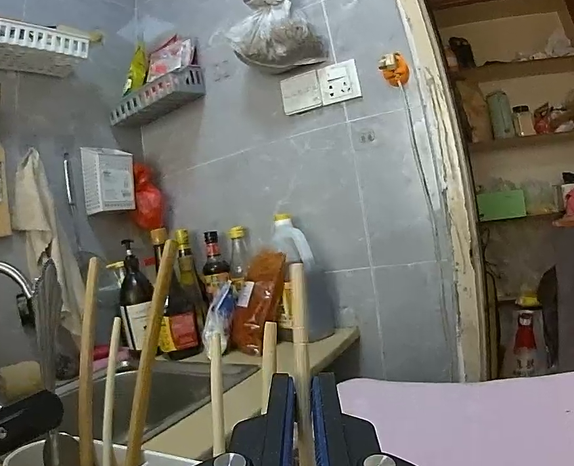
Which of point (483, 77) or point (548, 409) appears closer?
point (548, 409)

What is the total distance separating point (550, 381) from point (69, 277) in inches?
33.34

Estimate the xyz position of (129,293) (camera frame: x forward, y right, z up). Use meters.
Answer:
(0.832, -0.347, -0.127)

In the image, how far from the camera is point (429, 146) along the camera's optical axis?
2.381 ft

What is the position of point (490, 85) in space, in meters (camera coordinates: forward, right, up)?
(1.815, 1.043, 0.795)

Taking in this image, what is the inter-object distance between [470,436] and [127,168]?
0.902 meters

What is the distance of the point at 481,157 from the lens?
1865 millimetres

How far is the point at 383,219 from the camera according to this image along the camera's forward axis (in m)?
0.775

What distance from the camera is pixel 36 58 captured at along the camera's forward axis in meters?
0.712

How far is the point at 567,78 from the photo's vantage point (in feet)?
5.285

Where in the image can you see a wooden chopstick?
[298,315]

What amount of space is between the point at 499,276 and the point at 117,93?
183.8cm

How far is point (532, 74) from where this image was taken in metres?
1.700

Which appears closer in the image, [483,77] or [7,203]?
[7,203]

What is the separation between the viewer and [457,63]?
5.942ft

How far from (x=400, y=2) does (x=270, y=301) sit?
674 millimetres

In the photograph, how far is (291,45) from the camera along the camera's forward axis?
76.0cm

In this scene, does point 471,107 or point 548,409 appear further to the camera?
point 471,107
